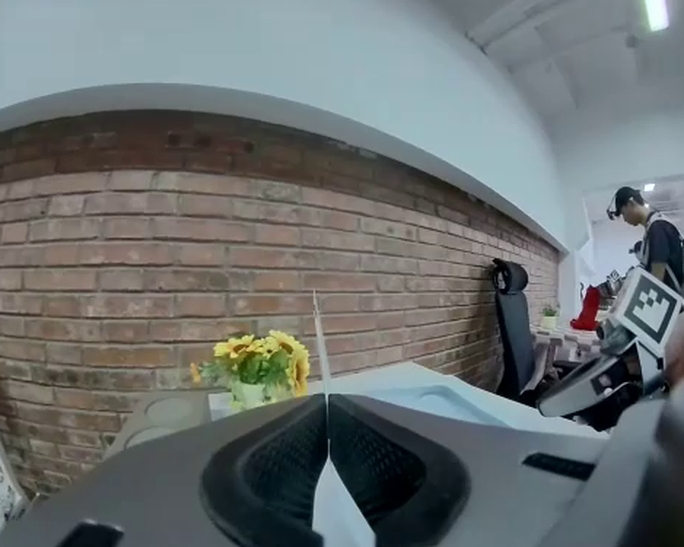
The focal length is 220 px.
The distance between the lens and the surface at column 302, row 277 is 55.0 cm.
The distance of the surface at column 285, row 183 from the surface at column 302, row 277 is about 25.1 cm.
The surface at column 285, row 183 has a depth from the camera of 53.8 cm.
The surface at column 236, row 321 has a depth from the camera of 46.7 cm.
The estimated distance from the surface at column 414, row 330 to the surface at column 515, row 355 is 48.8 cm.
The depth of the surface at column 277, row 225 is 52.5 cm.
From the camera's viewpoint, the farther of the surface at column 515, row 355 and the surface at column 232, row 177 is the surface at column 515, row 355.
